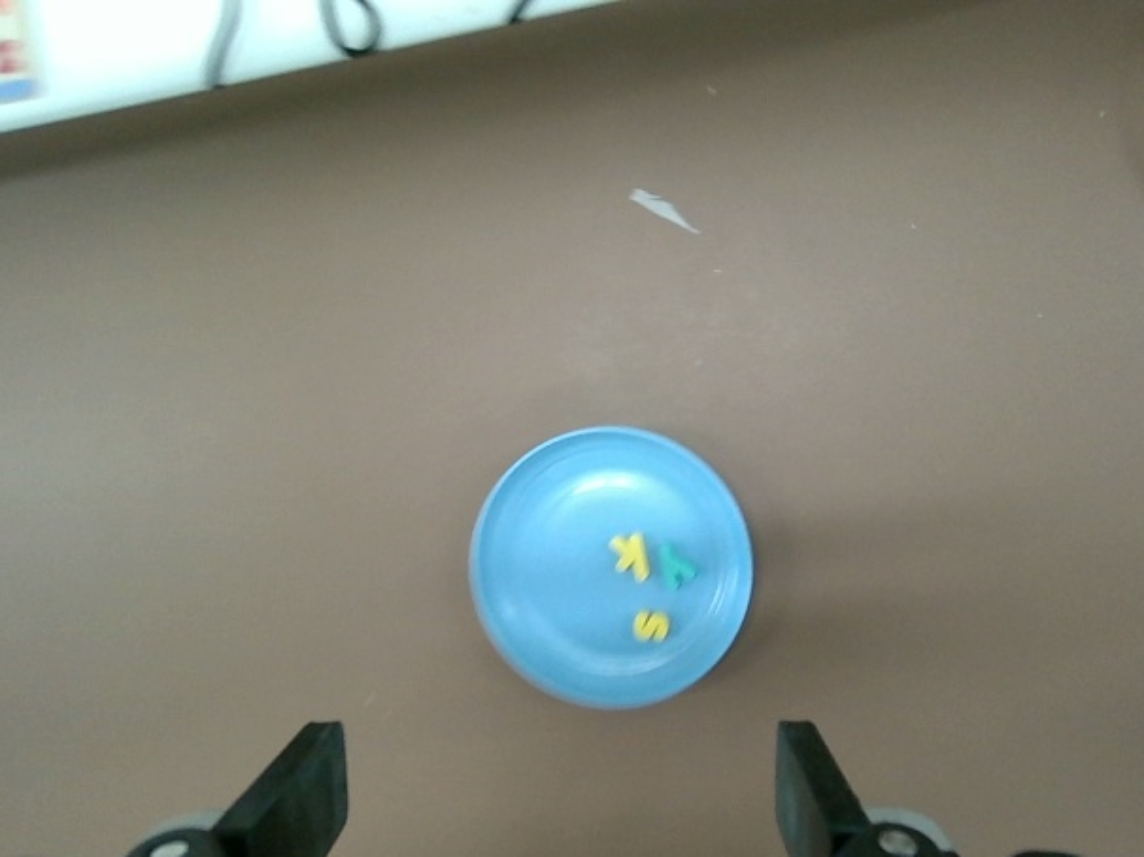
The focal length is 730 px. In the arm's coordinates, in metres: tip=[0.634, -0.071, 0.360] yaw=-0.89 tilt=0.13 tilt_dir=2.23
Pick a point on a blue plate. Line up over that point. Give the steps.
Blue plate: at (572, 614)
Going straight down, the gripper lands at: (663, 505)
Error right in the image ≈ -0.066 m
Error up in the image ≈ -0.079 m
Image right, in the arm's axes = (cos(yaw), sin(yaw)) = (cos(-0.89), sin(-0.89)) = (0.629, -0.777)
Image up, in the arm's axes = (-sin(yaw), cos(yaw)) = (0.777, 0.629)
Move = error right · image right + error up · image up = -0.066 · (0.629, -0.777) + (-0.079) · (0.777, 0.629) = (-0.103, 0.002) m
Goal = tip + move = (0.634, -0.071) + (-0.103, 0.002) = (0.531, -0.069) m
Length of the move = √((-0.103)² + 0.002²) = 0.103 m
Lined up before the move (within 0.02 m)? 0.103 ≥ 0.02, so no
